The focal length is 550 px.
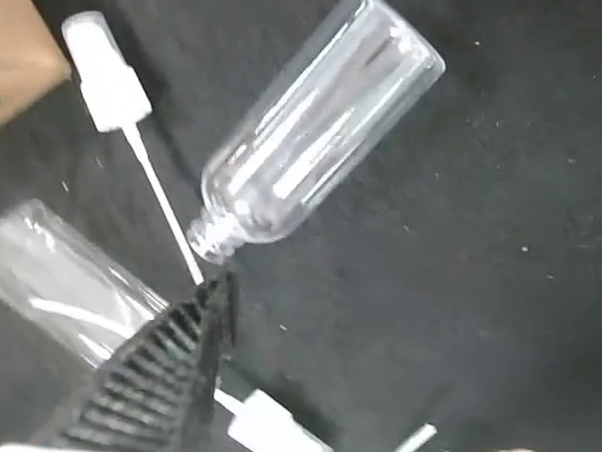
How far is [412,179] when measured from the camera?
21.6 centimetres

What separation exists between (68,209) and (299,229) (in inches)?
4.20

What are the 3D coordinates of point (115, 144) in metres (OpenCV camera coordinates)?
(-0.080, -0.035, 0.236)

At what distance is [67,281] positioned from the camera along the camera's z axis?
0.256 meters

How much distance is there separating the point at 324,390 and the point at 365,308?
0.044 m

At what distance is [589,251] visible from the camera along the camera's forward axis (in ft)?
0.689

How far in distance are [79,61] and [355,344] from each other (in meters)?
0.162

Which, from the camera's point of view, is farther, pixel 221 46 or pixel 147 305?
pixel 147 305

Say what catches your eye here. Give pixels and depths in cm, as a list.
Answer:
- capless bottle (315, 113): 19.0 cm

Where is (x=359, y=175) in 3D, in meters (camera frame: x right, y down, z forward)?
(0.023, -0.020, 0.219)

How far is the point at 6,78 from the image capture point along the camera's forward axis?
199 mm

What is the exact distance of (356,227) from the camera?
22.5cm

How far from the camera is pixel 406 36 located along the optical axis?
0.178 metres

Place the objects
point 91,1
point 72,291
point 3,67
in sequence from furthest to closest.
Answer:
1. point 72,291
2. point 91,1
3. point 3,67

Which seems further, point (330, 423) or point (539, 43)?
point (330, 423)

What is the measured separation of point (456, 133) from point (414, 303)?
2.79 inches

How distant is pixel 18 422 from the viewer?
28.6 centimetres

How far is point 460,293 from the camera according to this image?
0.224 m
